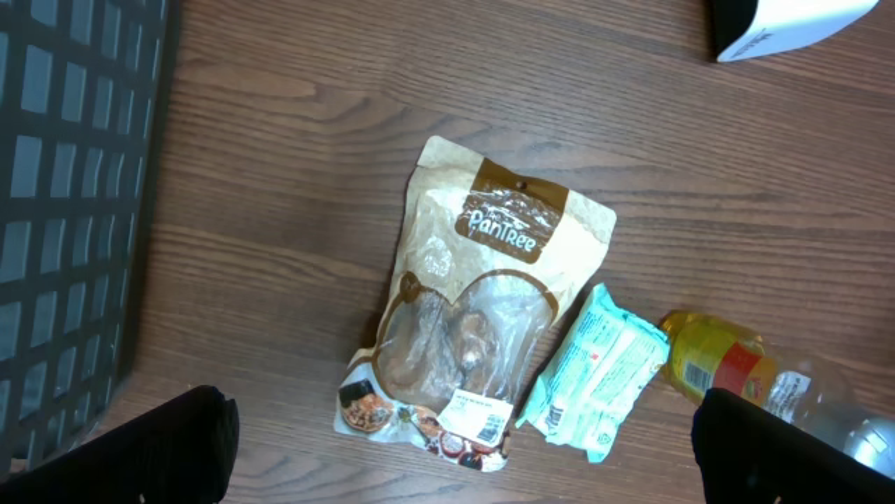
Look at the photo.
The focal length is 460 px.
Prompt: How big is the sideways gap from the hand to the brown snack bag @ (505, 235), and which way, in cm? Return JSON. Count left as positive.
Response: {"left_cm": -4.1}

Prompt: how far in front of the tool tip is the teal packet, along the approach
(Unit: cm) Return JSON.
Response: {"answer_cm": 19.8}

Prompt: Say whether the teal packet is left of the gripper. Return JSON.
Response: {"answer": false}

